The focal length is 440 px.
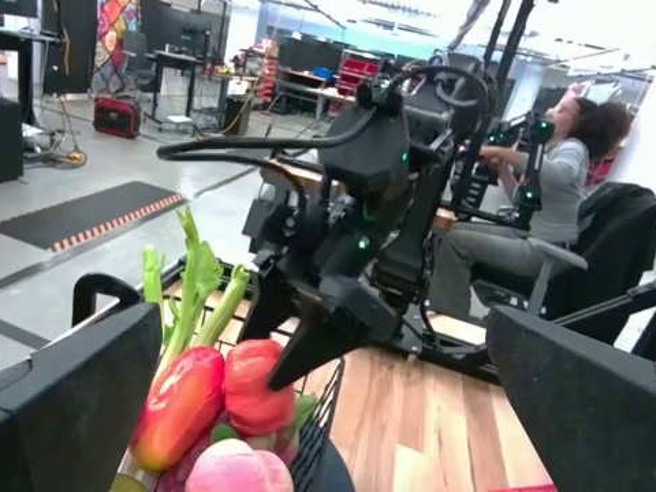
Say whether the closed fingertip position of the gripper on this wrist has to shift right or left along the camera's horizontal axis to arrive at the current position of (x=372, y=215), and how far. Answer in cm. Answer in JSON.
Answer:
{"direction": "right", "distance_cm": 3.3}

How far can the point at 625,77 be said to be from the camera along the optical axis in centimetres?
454.5

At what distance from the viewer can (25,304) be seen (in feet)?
6.463

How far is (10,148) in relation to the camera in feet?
10.382

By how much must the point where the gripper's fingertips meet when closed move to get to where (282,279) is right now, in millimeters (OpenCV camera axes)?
(-44, 10, 292)

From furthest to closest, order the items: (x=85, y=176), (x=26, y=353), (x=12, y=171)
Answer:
1. (x=85, y=176)
2. (x=12, y=171)
3. (x=26, y=353)

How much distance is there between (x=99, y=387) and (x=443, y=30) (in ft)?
17.870

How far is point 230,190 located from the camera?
13.771ft

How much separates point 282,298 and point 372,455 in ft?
0.783

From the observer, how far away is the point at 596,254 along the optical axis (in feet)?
5.759

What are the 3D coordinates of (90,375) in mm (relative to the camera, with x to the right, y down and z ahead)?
(-40, 22, 72)

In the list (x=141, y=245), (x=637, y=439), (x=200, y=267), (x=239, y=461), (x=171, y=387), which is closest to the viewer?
(x=637, y=439)

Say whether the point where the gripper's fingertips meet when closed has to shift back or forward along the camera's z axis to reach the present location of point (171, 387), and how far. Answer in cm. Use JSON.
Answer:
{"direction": "forward", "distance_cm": 23.9}

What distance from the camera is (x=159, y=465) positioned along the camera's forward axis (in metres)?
0.320

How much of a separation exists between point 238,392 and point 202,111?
567.7 centimetres

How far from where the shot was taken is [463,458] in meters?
0.551

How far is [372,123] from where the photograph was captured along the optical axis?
0.346 meters

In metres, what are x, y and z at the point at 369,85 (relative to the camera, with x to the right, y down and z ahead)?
(0.031, -0.123, 0.342)

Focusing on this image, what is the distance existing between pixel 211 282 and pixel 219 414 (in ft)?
0.536

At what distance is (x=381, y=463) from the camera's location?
51.0 cm

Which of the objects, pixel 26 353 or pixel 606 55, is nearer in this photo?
pixel 26 353

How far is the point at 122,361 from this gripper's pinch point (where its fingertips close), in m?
0.050

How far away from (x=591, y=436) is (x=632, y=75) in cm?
557.4

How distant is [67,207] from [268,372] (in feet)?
10.862

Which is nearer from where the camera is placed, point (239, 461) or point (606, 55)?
point (239, 461)

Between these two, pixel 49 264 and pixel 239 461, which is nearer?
pixel 239 461

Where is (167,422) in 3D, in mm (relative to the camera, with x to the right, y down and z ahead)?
(-124, 136, 330)
